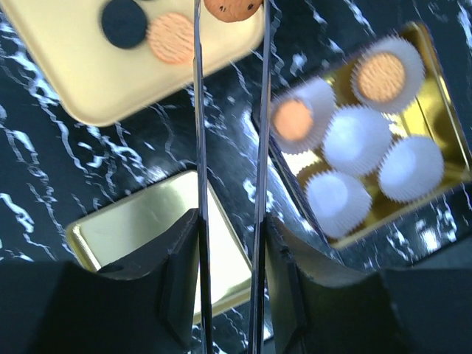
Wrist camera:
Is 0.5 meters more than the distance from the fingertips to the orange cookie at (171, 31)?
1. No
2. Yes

2

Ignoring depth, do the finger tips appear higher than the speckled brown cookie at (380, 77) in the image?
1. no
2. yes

1

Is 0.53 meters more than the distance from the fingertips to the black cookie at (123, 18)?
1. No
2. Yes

2

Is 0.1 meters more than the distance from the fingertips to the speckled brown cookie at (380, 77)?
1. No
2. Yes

1

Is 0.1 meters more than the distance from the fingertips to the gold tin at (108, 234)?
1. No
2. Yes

1

